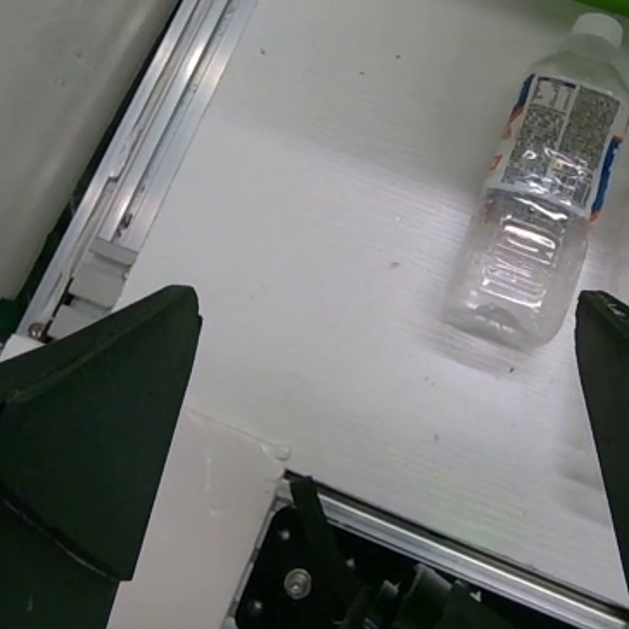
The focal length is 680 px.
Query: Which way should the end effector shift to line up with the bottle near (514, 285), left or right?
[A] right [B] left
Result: A
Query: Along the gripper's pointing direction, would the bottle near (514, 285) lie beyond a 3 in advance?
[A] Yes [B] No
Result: A
